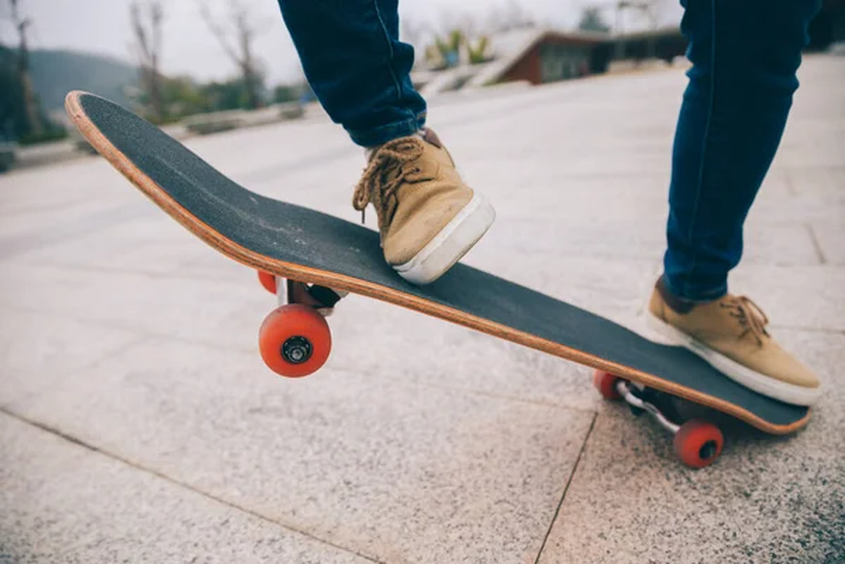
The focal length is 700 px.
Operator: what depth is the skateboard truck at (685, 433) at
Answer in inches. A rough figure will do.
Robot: 28 in
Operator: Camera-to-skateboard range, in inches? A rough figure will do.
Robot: 27 in
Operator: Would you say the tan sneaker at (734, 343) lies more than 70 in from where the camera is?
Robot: No
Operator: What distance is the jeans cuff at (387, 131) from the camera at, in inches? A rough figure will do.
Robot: 29 in
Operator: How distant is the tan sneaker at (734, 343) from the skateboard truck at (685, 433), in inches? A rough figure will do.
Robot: 5 in
